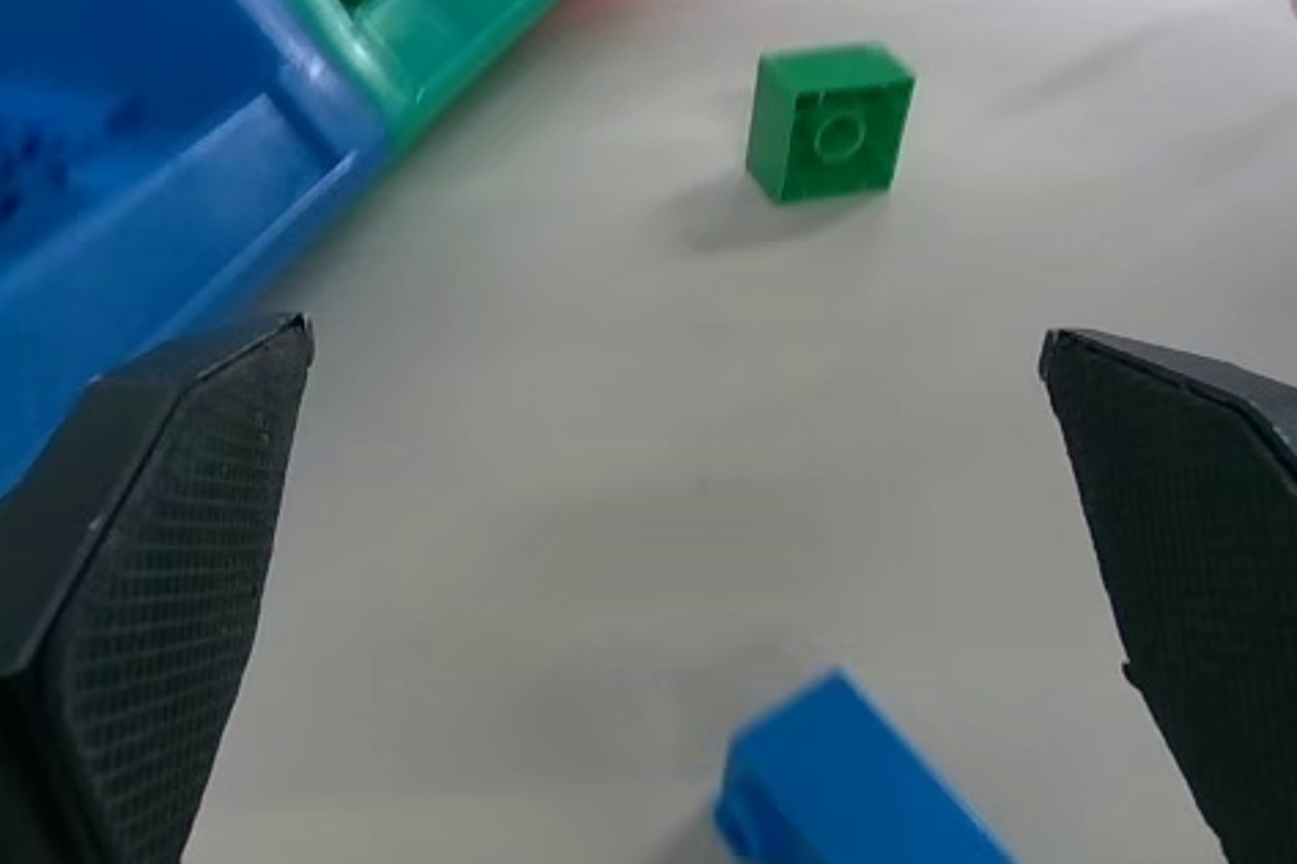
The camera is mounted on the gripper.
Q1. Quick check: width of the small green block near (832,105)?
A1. Approximately 36 millimeters.

